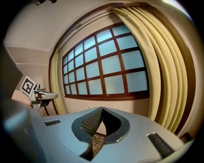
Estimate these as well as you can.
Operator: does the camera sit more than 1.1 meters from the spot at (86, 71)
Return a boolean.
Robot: false
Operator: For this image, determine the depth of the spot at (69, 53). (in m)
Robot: The camera is 0.941 meters from the spot at (69, 53).
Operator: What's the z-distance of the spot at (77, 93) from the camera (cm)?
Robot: Approximately 84.9 centimeters.
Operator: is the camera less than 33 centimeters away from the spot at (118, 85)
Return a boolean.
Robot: false
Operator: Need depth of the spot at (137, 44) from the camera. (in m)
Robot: It's about 0.419 meters away.
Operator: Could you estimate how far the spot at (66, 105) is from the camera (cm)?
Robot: Its depth is about 110.9 centimeters.
